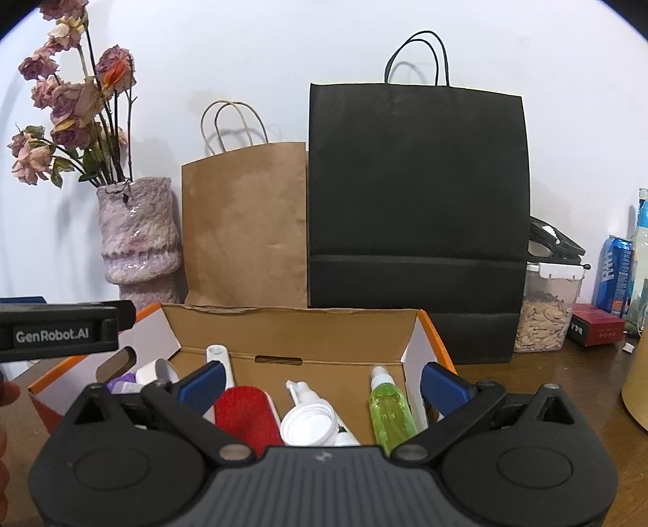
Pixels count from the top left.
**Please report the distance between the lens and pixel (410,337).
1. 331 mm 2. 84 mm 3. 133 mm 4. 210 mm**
1.

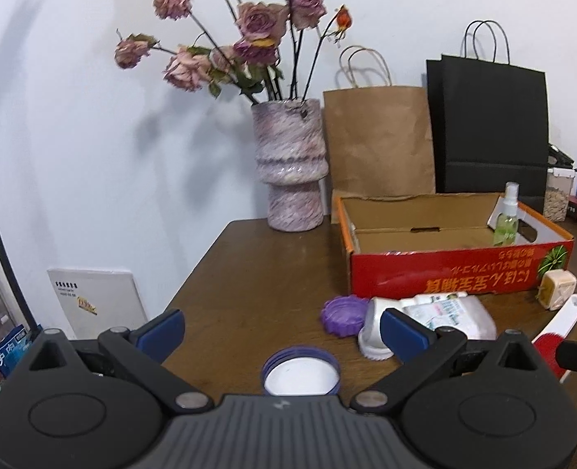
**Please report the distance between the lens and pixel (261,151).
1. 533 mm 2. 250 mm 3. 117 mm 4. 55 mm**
1.

